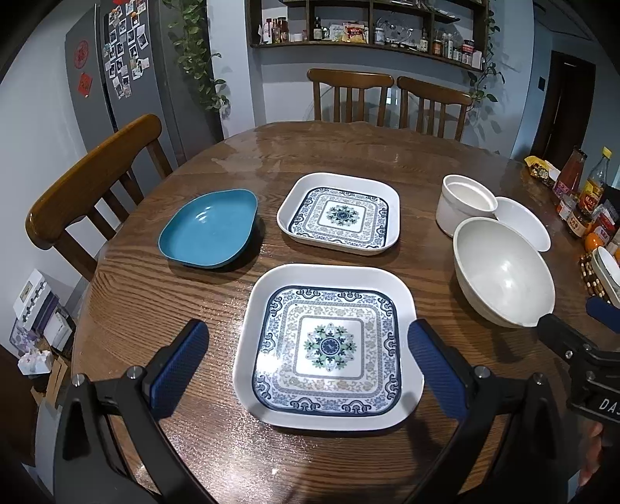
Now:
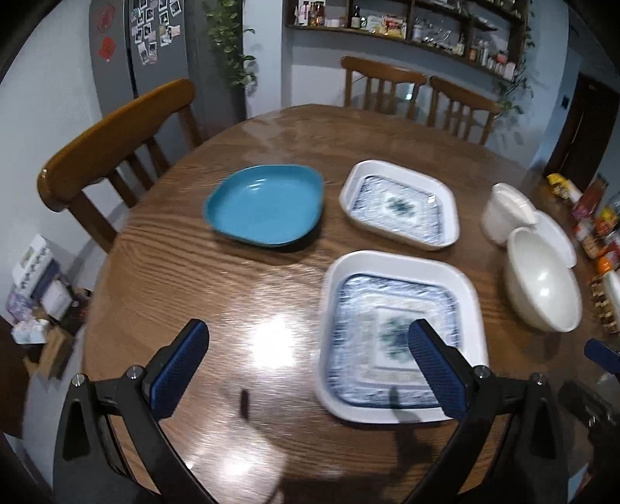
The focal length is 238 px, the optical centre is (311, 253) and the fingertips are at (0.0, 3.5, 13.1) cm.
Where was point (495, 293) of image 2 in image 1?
[451, 292]
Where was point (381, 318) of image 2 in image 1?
[307, 327]
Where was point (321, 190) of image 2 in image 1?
[255, 211]
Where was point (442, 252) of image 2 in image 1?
[386, 256]
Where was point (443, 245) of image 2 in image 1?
[382, 249]
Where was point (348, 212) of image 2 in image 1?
[285, 228]
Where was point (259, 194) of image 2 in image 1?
[205, 221]
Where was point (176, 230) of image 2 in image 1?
[141, 260]
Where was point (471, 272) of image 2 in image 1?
[420, 273]
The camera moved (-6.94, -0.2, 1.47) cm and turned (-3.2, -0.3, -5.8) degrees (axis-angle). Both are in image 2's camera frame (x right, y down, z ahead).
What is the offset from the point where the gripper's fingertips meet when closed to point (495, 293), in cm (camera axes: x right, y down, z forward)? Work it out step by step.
In image 1: (451, 292)
Lens distortion: too large to triangulate
Depth: about 21.8 cm
Right of the camera: about 21.9 cm
Down from the camera: about 4.8 cm
Offset = (right, down, depth) - fingertips = (21.9, 4.8, 21.8) - (0.0, 3.5, 13.1) = (21.9, 1.3, 8.7) cm
Between the fingers? no
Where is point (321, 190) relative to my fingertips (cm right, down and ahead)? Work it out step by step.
In image 1: (255, 211)
Lens distortion: small
With the camera's turn undone = (255, 211) rotated by (3.2, 0.3, 5.8) degrees = (261, 192)
Disparity in x = 261 - 321 = -60 px
Pixels from centre = 261 - 311 = -50 px
Depth = (focal length * move right - pixels from centre * move ahead) / disparity = (238 * (-6.94) - (-50) * 1.47) / (-60) = (-1651.72 - (-73.5)) / (-60) = -1578.22 / (-60) = 26.3 cm
Right of the camera = (x - centre x) * depth / focal length = (321 - 311) * 26.3 / 238 = 1.1 cm
Down from the camera = (y - centre y) * depth / focal length = (190 - 253) * 26.3 / 238 = -7.0 cm
Offset = (right, down, depth) - fingertips = (1.1, -7.0, 26.3) - (0.0, 3.5, 13.1) = (1.1, -10.5, 13.2) cm
Between the fingers? no
